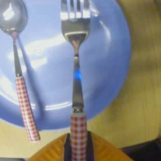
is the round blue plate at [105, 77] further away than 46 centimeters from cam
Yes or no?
no
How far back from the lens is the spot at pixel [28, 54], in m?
0.189
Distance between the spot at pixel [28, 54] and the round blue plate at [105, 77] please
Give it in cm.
9.1
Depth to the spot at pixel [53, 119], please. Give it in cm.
19.5
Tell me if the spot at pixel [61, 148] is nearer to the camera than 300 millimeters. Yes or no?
yes
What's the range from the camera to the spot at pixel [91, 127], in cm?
22.4
